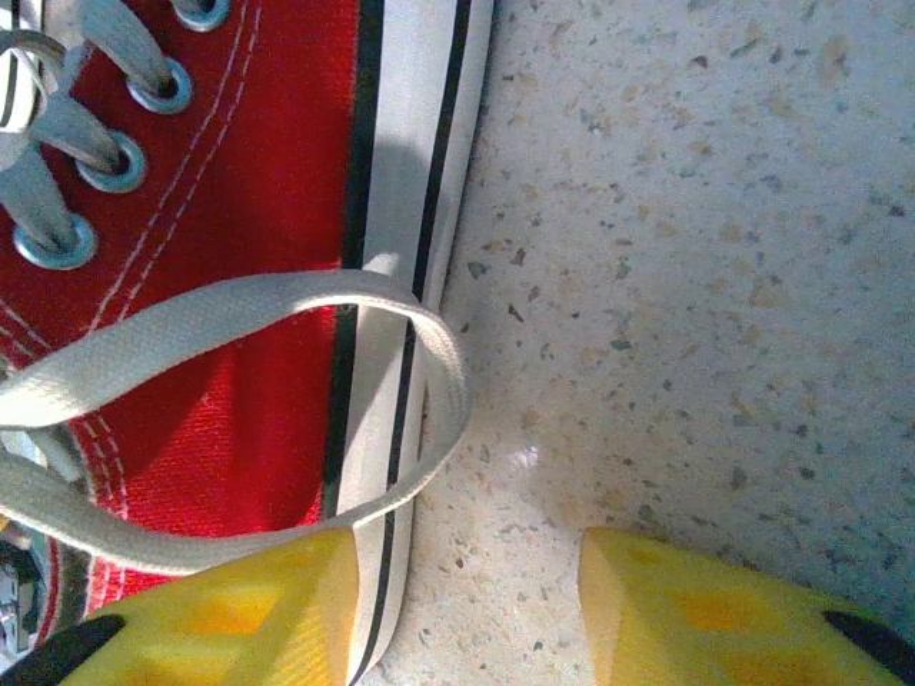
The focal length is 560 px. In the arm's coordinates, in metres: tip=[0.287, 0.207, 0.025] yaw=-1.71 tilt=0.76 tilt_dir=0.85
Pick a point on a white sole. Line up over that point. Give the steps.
White sole: at (408, 172)
Spot straight below the gripper: (523, 524)
Offset right in the image ~ -0.009 m
Offset up in the image ~ 0.063 m
Image right, in the arm's axes = (cos(yaw), sin(yaw)) = (cos(-1.71), sin(-1.71)) = (-0.139, -0.990)
Image up, in the arm's axes = (-sin(yaw), cos(yaw)) = (0.990, -0.139)
Move = offset right * image right + offset up * image up = -0.009 * (-0.139, -0.990) + 0.063 * (0.990, -0.139) = (0.064, 0.000) m
Target = tip + move = (0.287, 0.207) + (0.064, 0.000) = (0.351, 0.207) m
Distance to move = sqrt(0.064**2 + 0.000**2) = 0.064 m
Lined up already (within 0.02 m)? 0.064 >= 0.02, so no
